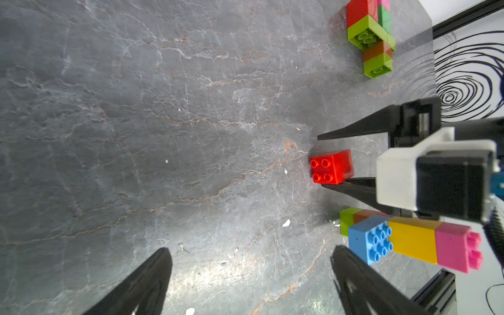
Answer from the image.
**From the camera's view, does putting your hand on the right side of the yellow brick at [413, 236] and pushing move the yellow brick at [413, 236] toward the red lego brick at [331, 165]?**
yes

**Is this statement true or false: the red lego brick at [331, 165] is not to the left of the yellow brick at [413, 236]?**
false

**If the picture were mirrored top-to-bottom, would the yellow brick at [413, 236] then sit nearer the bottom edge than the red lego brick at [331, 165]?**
no

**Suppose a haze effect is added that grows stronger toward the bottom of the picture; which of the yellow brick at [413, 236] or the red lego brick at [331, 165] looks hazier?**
the yellow brick

